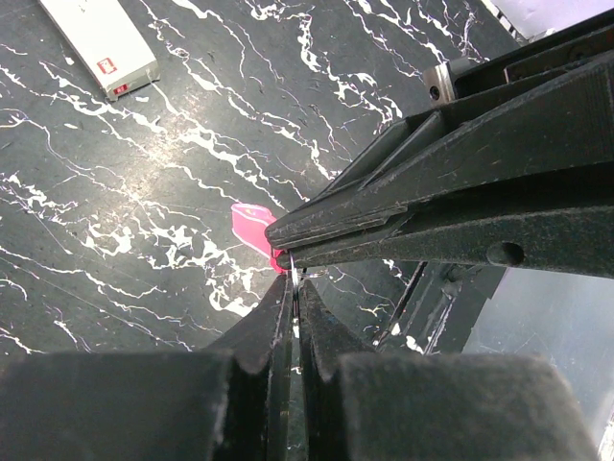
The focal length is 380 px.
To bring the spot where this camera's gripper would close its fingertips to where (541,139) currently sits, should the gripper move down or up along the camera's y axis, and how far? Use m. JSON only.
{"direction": "up", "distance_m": 0.042}

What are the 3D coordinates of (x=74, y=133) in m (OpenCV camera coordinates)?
(-0.208, -0.092, 0.343)

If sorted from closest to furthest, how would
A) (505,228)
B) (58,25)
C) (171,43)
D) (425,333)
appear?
(505,228) → (58,25) → (171,43) → (425,333)

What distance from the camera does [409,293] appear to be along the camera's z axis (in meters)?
0.486

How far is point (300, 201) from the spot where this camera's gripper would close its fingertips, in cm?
28.3

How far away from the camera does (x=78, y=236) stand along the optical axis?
347mm

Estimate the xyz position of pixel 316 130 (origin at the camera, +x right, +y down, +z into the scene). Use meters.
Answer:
(0.019, -0.118, 0.432)

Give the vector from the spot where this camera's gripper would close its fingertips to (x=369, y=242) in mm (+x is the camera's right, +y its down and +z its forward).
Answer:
(25, -16, -25)

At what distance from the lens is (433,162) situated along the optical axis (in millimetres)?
108

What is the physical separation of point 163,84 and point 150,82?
0.013m

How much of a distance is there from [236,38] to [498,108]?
1.202 feet

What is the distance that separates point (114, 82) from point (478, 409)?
373 millimetres

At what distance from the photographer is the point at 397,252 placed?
4.81 inches

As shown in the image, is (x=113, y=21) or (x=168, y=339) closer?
(x=113, y=21)

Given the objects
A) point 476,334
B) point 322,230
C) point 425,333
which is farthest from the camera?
point 476,334

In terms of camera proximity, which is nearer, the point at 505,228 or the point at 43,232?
the point at 505,228

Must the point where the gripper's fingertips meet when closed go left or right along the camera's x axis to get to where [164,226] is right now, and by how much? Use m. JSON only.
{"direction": "left", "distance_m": 0.133}

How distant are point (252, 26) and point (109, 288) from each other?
1.012ft

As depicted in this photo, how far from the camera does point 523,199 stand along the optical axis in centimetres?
10.5

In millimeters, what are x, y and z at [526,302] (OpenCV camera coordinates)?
(345, 105, 568)

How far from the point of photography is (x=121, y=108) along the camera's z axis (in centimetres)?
35.7

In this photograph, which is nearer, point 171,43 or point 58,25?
point 58,25

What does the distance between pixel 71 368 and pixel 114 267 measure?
1.190 ft

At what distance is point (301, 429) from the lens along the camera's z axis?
0.062 meters

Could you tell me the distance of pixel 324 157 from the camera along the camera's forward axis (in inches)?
17.21

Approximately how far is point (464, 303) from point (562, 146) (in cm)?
47.7

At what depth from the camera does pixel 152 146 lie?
0.368 metres
